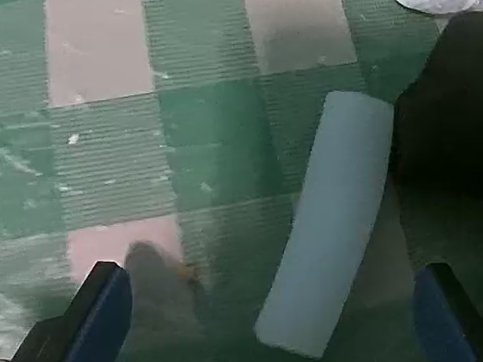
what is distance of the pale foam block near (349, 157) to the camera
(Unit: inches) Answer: 5.2 in
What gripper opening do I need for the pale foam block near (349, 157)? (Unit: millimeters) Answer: 20 mm
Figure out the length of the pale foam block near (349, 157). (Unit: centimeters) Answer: 6.8 cm
